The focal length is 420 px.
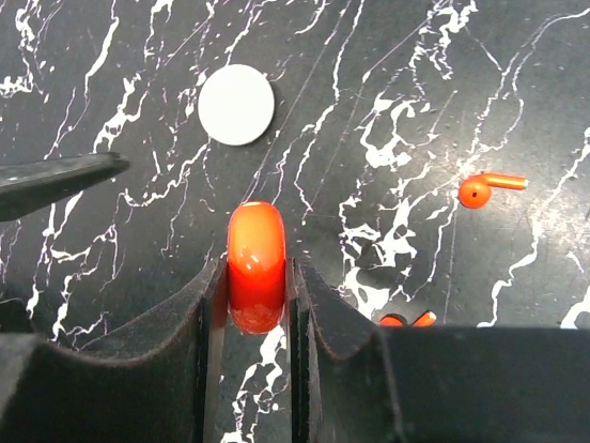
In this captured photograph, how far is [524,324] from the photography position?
0.729 ft

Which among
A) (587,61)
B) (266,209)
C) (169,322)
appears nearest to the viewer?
(169,322)

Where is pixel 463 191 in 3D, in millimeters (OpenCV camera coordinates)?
(88, -16, 223)

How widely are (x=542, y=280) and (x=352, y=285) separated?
99 millimetres

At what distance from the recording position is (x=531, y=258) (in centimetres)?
22.0

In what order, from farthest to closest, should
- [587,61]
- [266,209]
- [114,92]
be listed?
[114,92] > [587,61] > [266,209]

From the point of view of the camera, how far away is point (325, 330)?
0.081 m

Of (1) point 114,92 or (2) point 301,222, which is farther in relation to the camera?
(1) point 114,92

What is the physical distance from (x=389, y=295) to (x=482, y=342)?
8.54 inches

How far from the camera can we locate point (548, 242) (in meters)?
0.218

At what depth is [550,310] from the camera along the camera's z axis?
0.218 metres

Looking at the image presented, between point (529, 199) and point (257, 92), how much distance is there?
0.164 metres

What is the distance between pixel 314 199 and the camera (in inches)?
10.19

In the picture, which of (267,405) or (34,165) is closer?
(34,165)

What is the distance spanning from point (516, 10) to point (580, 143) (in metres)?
0.077

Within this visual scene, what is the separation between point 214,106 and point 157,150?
0.205 feet

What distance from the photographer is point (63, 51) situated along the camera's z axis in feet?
1.071

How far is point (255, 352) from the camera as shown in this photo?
0.274 m

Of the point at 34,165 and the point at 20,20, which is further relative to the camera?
the point at 20,20

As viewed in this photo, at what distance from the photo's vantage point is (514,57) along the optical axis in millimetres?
221

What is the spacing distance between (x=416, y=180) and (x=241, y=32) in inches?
5.86

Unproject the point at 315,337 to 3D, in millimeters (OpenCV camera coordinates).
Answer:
(4, 21, 77)

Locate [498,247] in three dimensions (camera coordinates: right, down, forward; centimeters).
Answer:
(10.8, 1.4, 22.5)
